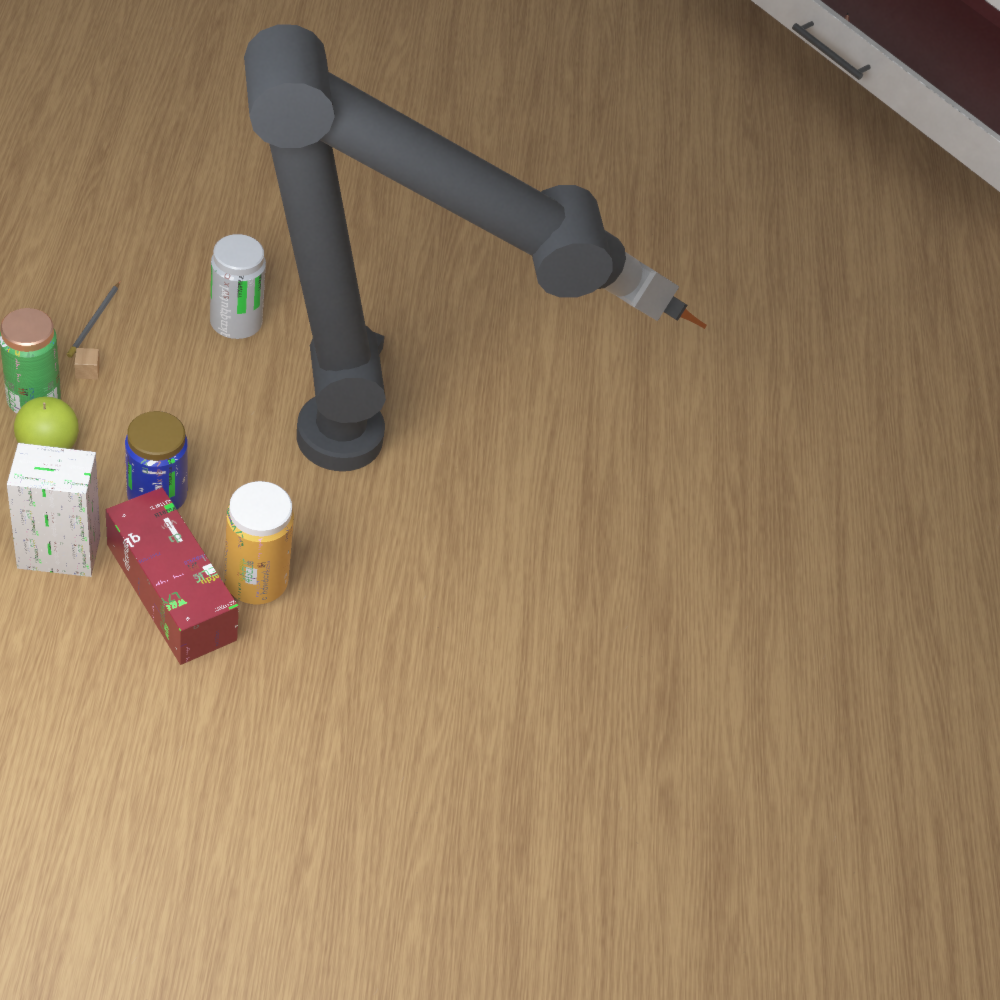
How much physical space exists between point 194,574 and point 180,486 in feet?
0.491

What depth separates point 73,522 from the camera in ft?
6.361

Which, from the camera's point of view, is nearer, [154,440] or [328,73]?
[328,73]

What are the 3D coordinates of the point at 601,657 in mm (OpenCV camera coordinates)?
(121, 188, 2059)

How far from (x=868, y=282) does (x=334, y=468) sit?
884mm

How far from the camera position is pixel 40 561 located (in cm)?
200.0

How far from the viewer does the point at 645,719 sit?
6.609ft

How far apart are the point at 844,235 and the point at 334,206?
1017 mm

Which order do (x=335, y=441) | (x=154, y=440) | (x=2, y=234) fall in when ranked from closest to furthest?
(x=154, y=440) < (x=335, y=441) < (x=2, y=234)

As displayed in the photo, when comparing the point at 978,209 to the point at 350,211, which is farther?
the point at 978,209

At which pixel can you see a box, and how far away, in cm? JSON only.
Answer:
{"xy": [54, 509], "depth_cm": 192.1}

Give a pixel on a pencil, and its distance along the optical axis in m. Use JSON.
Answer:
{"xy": [92, 321], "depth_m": 2.255}

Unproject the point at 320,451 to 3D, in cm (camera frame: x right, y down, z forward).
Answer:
(-22.4, -6.0, 214.7)

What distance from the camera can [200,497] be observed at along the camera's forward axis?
2116 millimetres

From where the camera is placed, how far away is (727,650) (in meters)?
2.092

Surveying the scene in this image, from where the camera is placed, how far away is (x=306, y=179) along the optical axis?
180.5 cm

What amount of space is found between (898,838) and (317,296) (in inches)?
35.63

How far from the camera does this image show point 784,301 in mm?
2485

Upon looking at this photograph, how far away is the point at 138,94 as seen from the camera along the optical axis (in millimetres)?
2552
